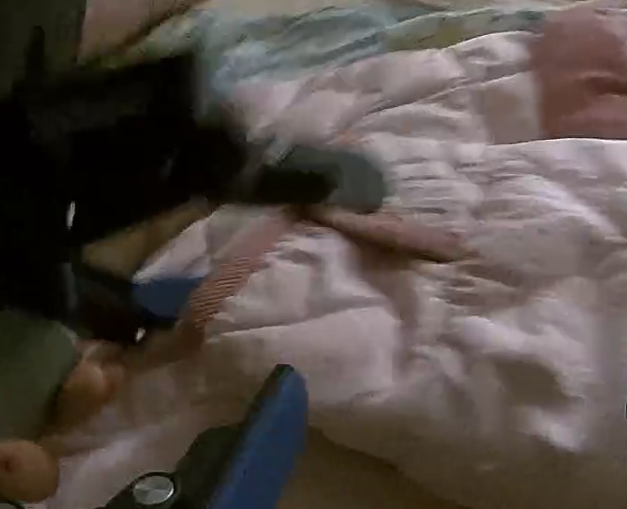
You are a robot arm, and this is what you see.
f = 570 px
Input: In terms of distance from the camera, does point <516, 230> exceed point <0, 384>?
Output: Yes.
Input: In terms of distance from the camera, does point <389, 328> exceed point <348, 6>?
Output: No.
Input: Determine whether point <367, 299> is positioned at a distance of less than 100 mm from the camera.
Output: No.
